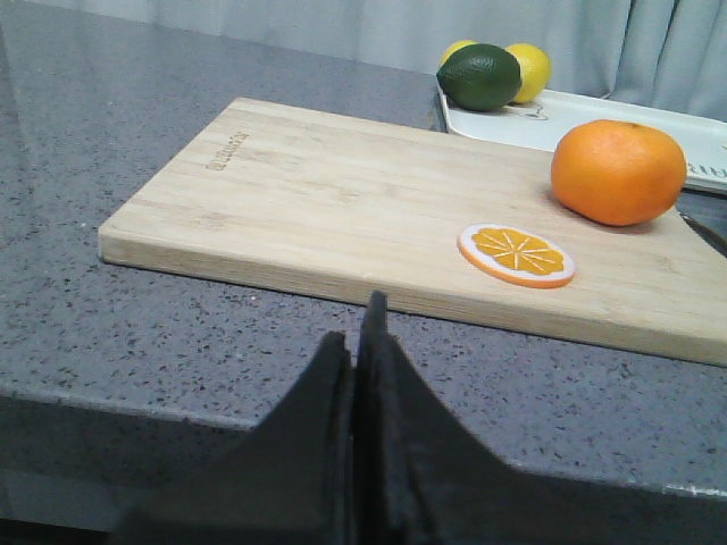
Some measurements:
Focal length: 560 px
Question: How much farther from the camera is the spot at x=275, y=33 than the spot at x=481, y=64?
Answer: The spot at x=275, y=33 is 18 centimetres farther back.

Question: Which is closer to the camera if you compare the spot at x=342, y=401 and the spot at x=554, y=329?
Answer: The spot at x=342, y=401 is closest.

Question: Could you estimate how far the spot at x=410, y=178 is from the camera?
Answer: Around 36 centimetres.

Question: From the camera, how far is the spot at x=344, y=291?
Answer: 25 centimetres from the camera.

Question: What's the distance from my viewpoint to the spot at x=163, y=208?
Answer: Roughly 27 centimetres from the viewpoint.

